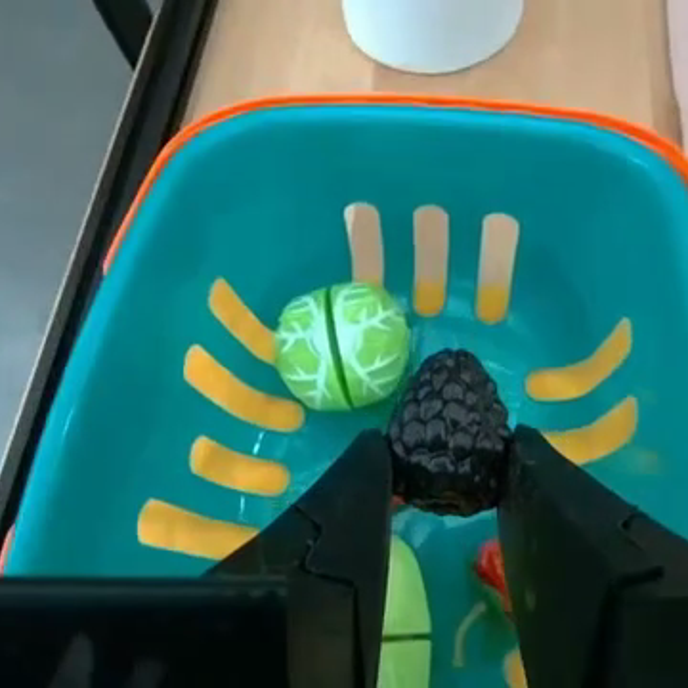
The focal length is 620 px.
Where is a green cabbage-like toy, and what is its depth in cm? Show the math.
Position in the image: (341, 333)
Opposite edges: (276, 346), (408, 346)
Size in pixels = 408 - 276 = 132 px
Actual size ≈ 4.8 cm
Depth = focal length * actual size / size in pixels = 620 * 4.8 / 132 = 22.5 cm
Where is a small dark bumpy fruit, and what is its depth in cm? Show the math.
Position in the image: (448, 432)
Opposite edges: (388, 432), (509, 432)
Size in pixels = 509 - 388 = 121 px
Actual size ≈ 2.0 cm
Depth = focal length * actual size / size in pixels = 620 * 2.0 / 121 = 10.2 cm
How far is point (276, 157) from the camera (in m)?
0.205
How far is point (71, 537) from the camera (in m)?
0.155
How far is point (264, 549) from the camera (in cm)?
6.3
